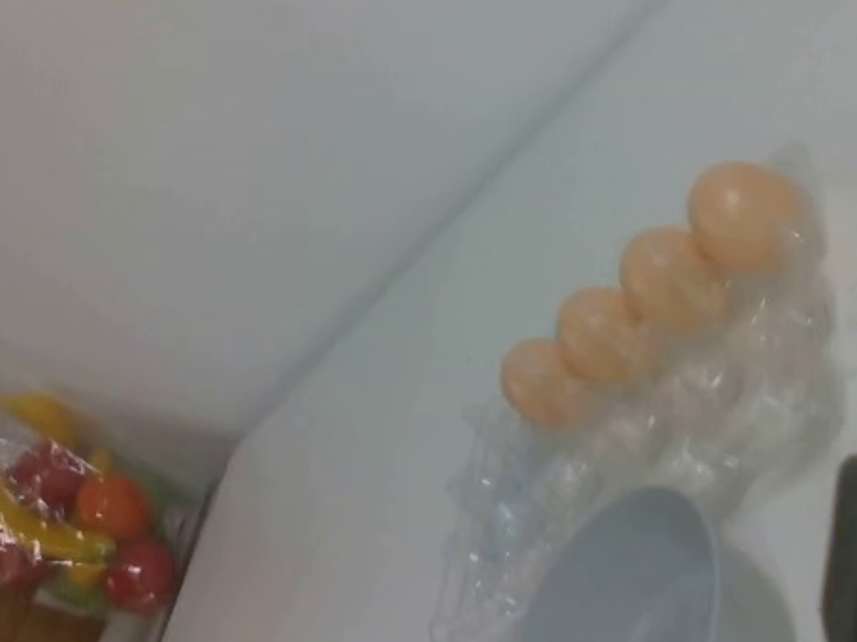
(1) How far is the box located at column 679, row 420 from me, looking through this camera?
A. 178.2 centimetres
B. 49.3 centimetres
C. 93.7 centimetres
Solution: B.
(2) Is the breadth of the eggs located at column 744, row 213 smaller than 8 centimetres?
A. Yes
B. No
Solution: A.
